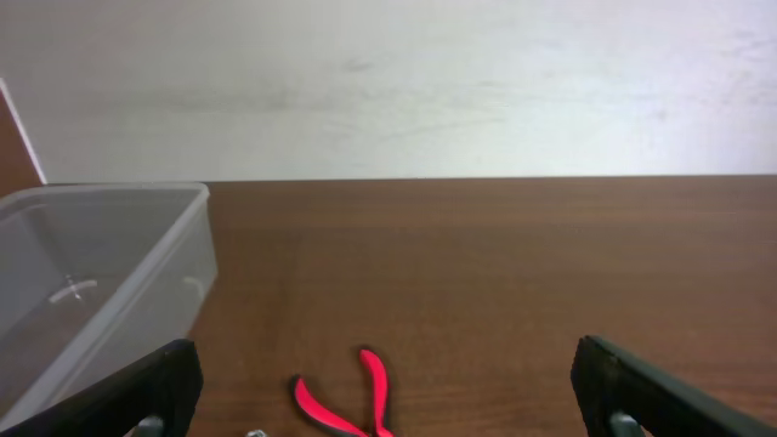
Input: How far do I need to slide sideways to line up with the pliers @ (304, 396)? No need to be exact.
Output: Close to 6 cm to the left.
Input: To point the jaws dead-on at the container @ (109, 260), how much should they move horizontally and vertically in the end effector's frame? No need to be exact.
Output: Shift 29 cm to the left and 15 cm down.
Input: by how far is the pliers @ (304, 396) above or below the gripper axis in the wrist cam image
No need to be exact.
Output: That's 16 cm down, gripper frame.
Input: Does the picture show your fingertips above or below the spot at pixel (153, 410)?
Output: The fingertips appear above the spot at pixel (153, 410) in the picture.
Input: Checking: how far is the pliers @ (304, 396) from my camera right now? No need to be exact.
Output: I'd say 27 cm.
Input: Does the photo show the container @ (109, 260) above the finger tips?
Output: Yes.
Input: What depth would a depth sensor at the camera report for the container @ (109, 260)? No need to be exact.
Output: About 41 cm.
